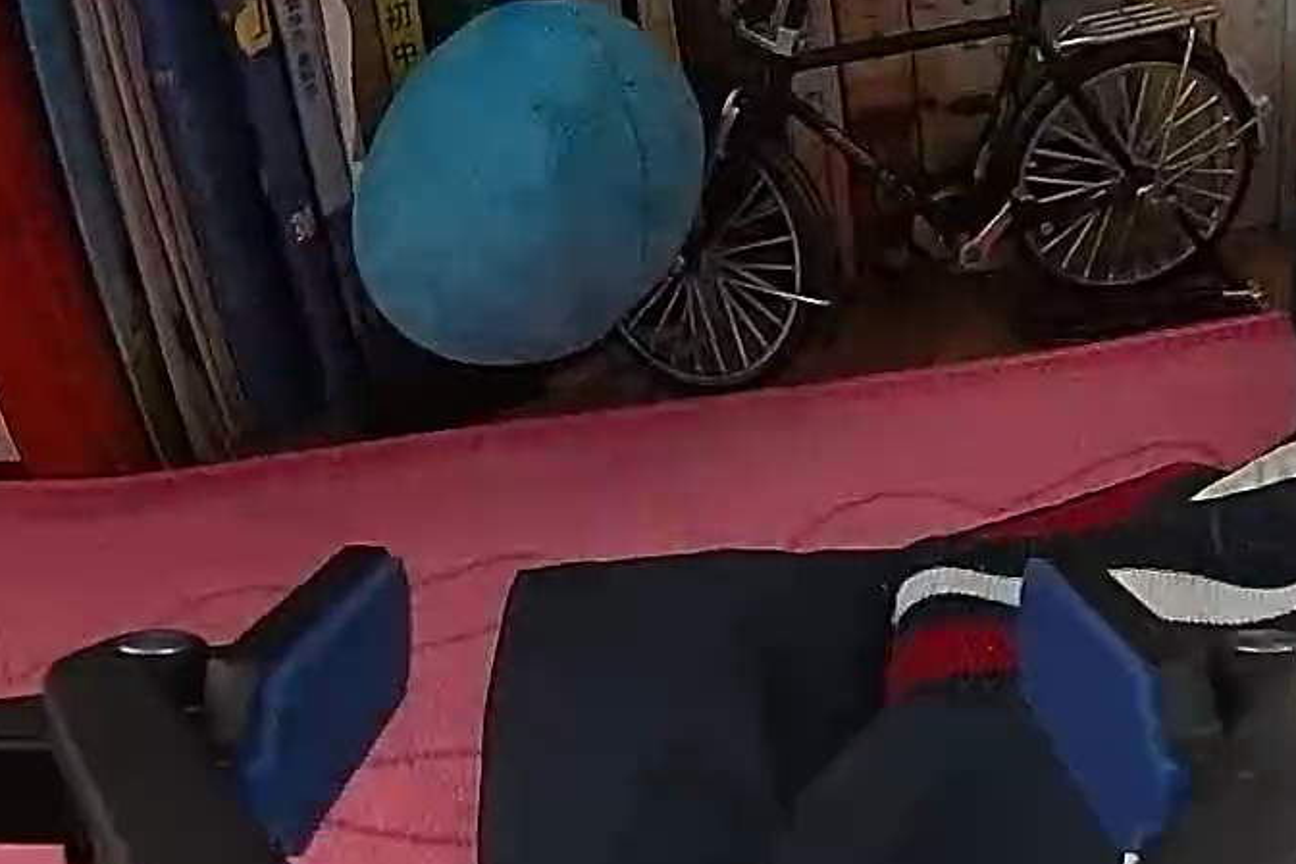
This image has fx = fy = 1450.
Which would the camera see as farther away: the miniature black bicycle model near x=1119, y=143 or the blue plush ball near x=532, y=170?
The miniature black bicycle model is the farther one.

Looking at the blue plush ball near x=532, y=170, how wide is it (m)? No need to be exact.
0.08 m wide.

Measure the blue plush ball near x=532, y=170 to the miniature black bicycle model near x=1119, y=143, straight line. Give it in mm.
Looks like 143 mm.

